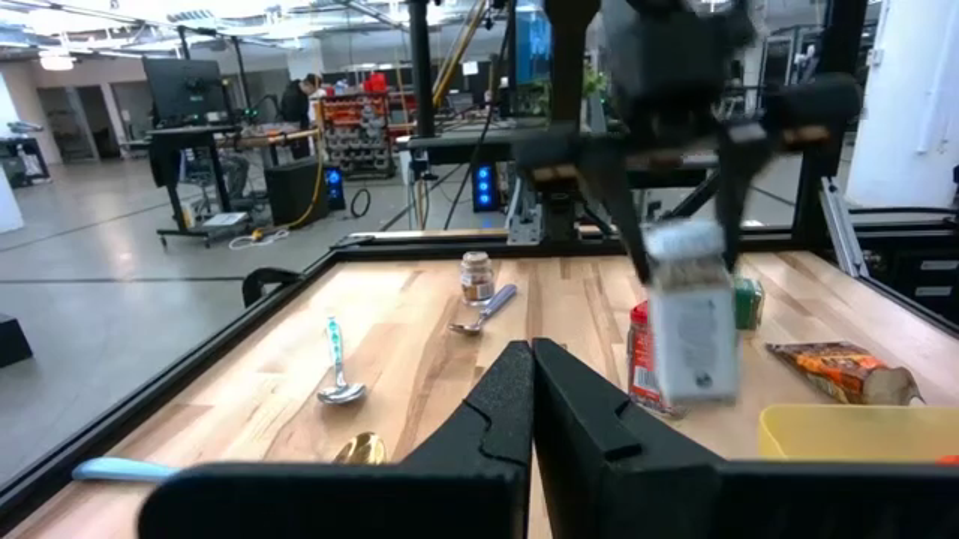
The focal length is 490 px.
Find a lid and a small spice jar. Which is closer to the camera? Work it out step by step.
Lid: pixel (687, 238), depth ≈ 26.6 cm
Small spice jar: pixel (477, 282), depth ≈ 59.6 cm
Compare the depths: 26.6 < 59.6
Answer: lid
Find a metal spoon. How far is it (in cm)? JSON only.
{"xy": [471, 330], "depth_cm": 51.7}
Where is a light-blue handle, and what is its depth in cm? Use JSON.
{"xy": [108, 469], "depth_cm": 34.4}
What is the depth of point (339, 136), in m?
4.92
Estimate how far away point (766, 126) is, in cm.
27.4
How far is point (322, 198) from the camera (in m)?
4.73
